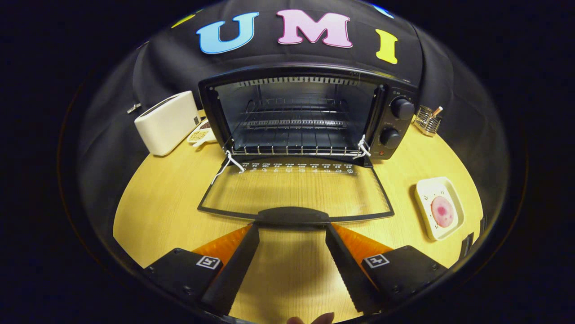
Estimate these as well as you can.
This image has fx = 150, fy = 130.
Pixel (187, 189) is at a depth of 10.4 in.
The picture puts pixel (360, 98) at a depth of 9.4 in.
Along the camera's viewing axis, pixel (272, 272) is 6.0 in out.
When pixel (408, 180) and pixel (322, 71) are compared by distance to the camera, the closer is pixel (322, 71).
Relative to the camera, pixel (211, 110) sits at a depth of 8.0 in.
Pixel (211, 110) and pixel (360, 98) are 10.8 in apart.
